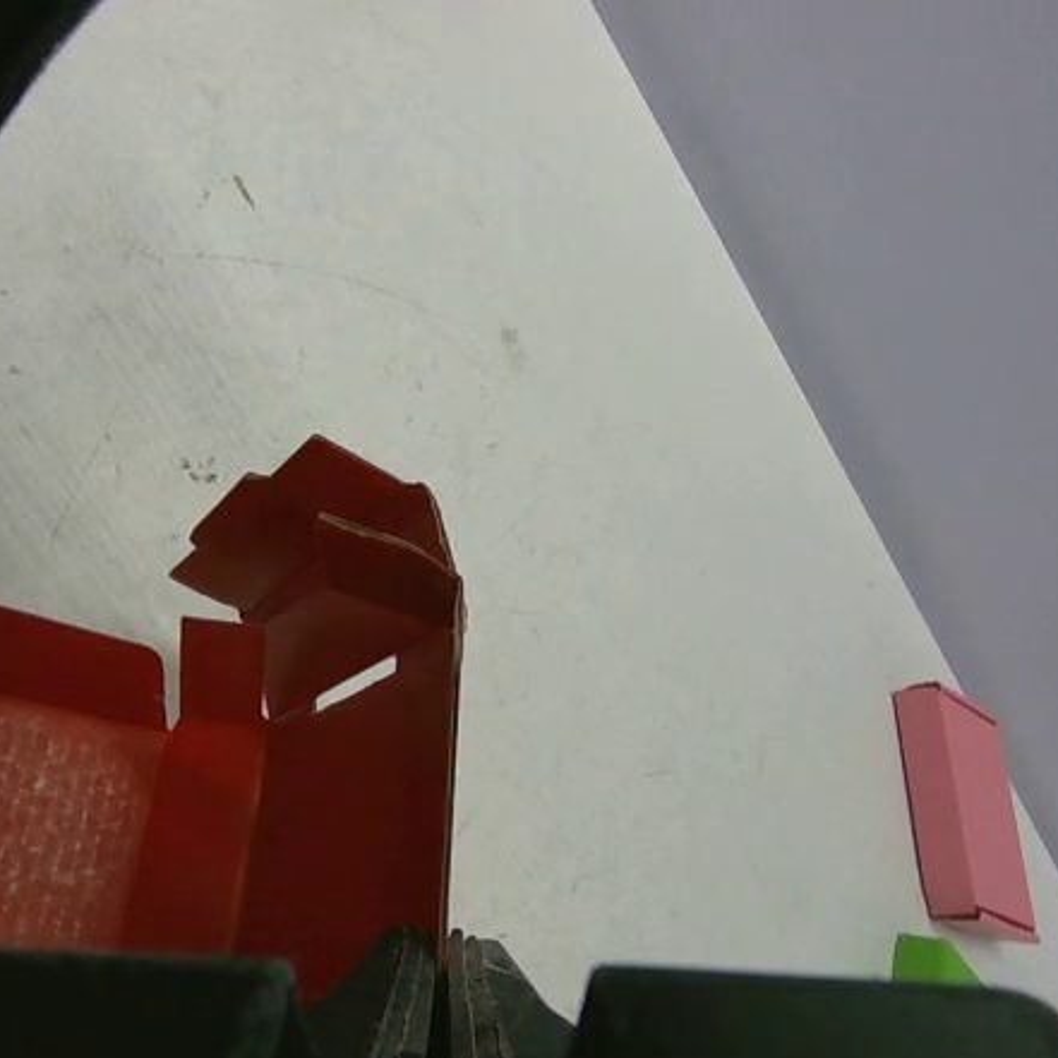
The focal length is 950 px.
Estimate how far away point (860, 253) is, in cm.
58.0
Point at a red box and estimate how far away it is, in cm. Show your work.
Pixel: (951, 737)
Edges: (939, 683), (984, 934)
Span in the image = √((984 - 939)² + (934 - 683)²) = 255 px
Real span ≈ 13.3 cm
Depth = focal length × real span / span in the image = 950 × 13.3 / 255 = 49.5 cm
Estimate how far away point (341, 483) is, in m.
0.17
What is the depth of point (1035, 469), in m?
0.58
